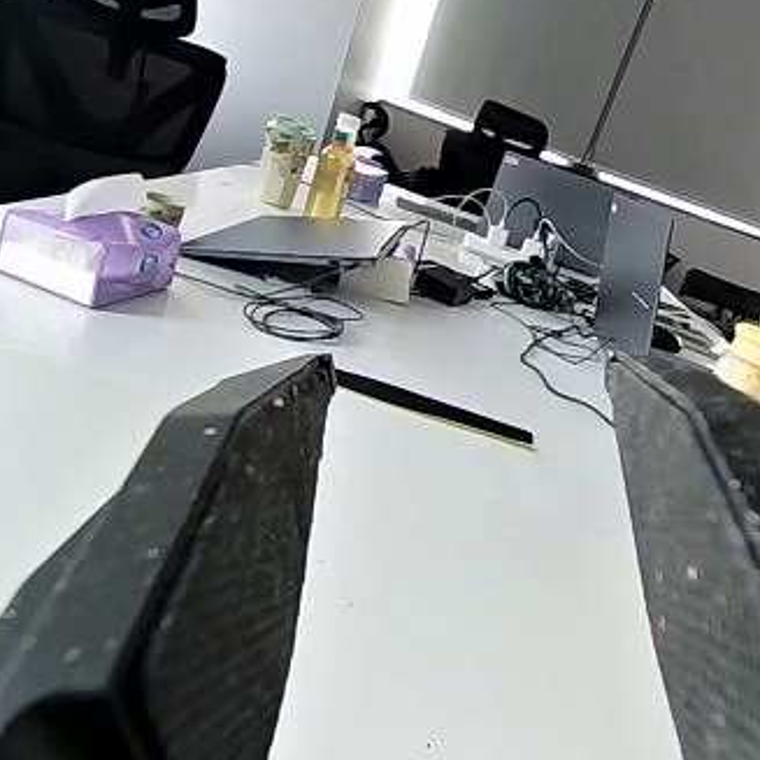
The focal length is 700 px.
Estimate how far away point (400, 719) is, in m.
0.32
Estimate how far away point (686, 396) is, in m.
0.07
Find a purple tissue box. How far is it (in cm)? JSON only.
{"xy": [94, 259], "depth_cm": 58.7}
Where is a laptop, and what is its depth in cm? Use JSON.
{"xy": [642, 228], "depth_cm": 91.8}
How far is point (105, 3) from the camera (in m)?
1.52
